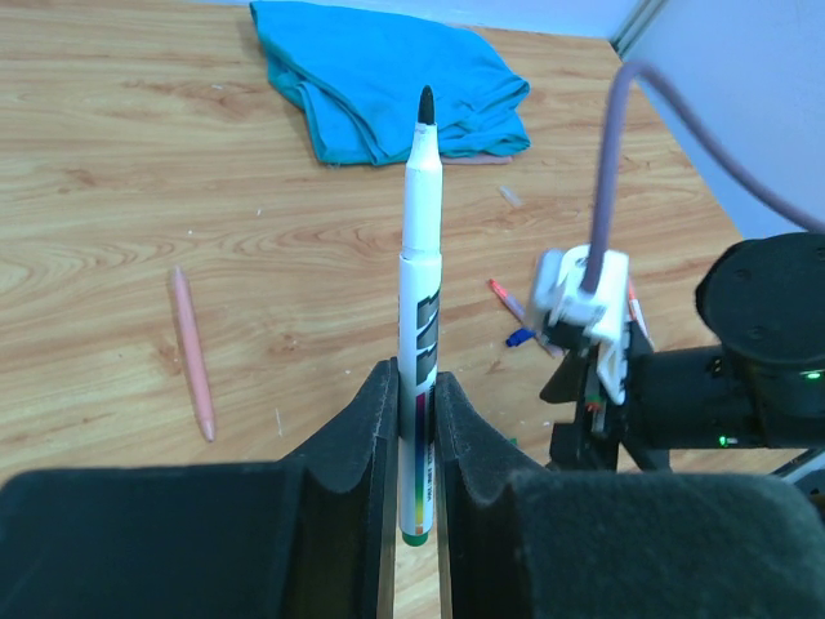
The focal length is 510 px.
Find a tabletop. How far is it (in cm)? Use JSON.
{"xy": [155, 206], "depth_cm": 43.6}
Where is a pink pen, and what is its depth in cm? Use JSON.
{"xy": [191, 351], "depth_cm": 38.4}
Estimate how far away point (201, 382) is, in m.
0.377
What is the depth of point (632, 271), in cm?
62.0
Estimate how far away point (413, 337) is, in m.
0.122
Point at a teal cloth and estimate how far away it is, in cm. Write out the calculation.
Position in the image: (387, 78)
Opposite edges: (271, 83), (529, 83)
Size in pixels = 529 − 271 = 258 px
Real size ≈ 30.9 cm
Depth = focal length × real size ÷ size in pixels = 510 × 30.9 ÷ 258 = 61.1 cm
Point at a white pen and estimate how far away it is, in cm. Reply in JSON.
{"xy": [422, 232], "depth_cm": 11.1}
